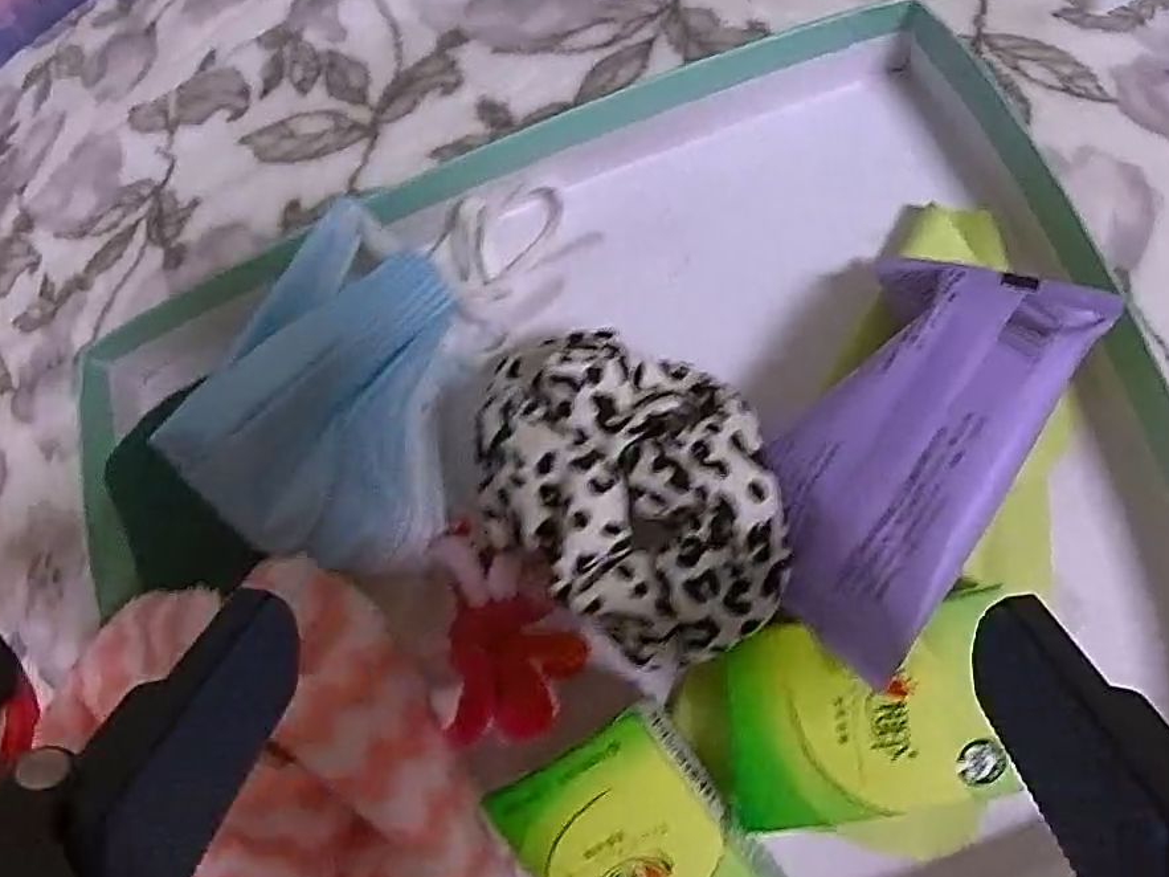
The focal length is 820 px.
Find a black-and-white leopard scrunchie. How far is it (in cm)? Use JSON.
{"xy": [625, 466], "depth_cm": 15.8}
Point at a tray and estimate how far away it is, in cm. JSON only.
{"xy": [735, 192], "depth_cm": 22.6}
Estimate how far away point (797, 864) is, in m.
0.17
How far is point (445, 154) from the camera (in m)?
0.26
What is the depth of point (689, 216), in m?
0.23
